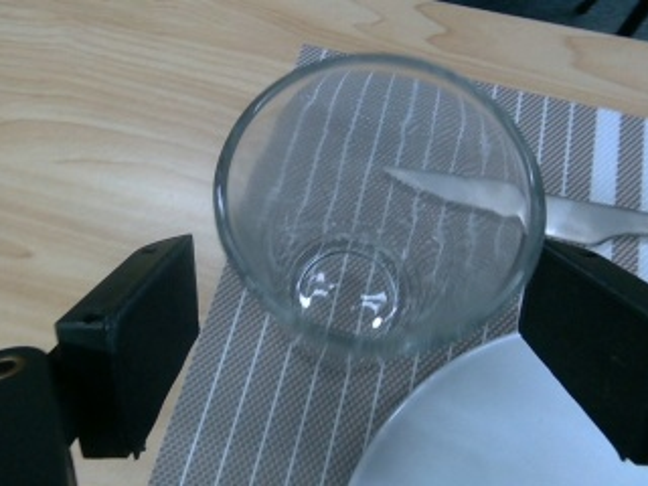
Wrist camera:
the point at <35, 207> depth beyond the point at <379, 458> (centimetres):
4.8
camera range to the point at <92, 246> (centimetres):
19.6
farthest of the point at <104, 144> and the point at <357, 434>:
point at <104, 144>
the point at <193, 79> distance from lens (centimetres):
22.5
